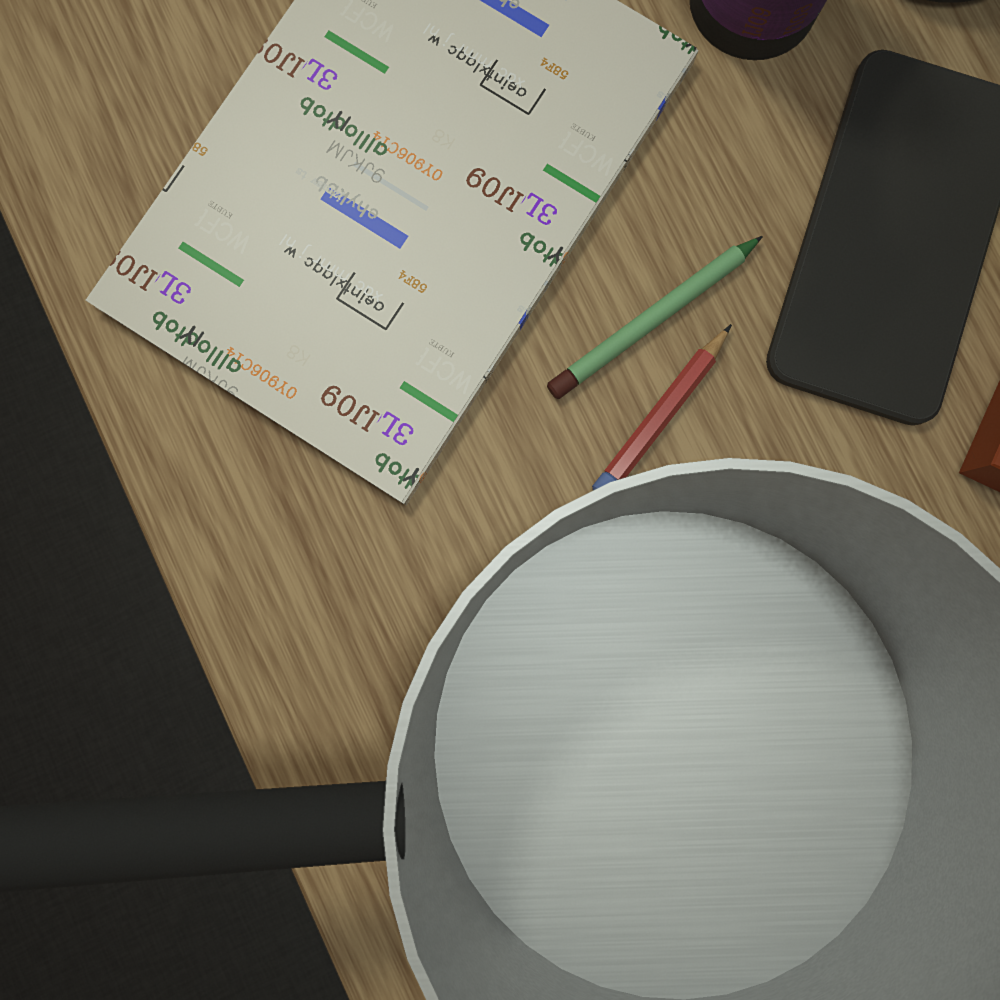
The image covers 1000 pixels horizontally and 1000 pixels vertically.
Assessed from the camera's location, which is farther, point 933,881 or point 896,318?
point 896,318

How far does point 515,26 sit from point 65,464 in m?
0.92

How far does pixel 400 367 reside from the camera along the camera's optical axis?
0.37 meters

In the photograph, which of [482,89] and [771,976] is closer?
[771,976]

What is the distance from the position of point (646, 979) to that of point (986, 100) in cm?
38.1

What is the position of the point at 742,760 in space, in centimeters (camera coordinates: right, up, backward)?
(9.5, -10.2, -36.4)

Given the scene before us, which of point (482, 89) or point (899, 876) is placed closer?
point (899, 876)

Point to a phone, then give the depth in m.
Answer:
(894, 241), 0.379 m

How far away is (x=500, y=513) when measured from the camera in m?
0.38

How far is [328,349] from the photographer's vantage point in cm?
37.3

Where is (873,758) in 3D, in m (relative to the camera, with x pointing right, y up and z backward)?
(0.147, -0.102, -0.364)

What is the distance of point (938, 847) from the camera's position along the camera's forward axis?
334mm

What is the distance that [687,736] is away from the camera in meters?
0.36

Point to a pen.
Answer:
[650, 318]

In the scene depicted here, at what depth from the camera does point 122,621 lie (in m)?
1.10

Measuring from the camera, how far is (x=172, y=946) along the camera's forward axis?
1.07 meters

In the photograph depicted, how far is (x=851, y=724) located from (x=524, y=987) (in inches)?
6.27

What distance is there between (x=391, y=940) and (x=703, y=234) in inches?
12.28

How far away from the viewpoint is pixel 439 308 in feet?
1.23
